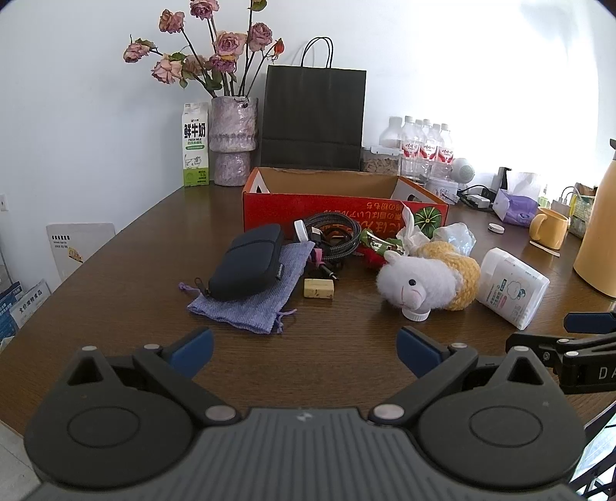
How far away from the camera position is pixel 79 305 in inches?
10.03

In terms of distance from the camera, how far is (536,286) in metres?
0.230

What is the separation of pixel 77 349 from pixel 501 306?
0.450 meters

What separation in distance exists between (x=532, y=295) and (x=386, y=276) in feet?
0.553

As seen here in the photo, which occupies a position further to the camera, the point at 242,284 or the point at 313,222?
the point at 313,222

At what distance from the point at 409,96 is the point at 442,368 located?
2.847ft

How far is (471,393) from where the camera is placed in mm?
61

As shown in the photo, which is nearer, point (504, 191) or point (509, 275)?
point (509, 275)

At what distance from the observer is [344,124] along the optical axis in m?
0.663

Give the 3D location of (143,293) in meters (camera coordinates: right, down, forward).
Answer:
(-0.184, 0.041, 0.289)

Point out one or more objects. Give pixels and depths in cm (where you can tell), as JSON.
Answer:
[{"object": "dark pouch", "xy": [248, 267], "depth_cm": 27.4}, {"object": "milk carton", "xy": [195, 144], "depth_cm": 69.1}, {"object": "open red cardboard box", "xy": [340, 207], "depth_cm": 41.0}, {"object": "yellow sweater", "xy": [467, 277], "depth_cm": 26.2}, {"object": "black paper bag", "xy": [312, 117], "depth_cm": 66.3}, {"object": "yellow kettle", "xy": [600, 230]}]

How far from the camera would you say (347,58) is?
0.673 metres

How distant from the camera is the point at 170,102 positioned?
715 mm

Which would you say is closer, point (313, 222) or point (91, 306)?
point (91, 306)

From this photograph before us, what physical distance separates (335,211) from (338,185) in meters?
0.230

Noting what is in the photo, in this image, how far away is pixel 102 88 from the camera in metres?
0.660

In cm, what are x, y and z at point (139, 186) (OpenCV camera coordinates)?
(-55.6, -24.1, 82.9)

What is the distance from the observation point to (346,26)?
0.623 meters
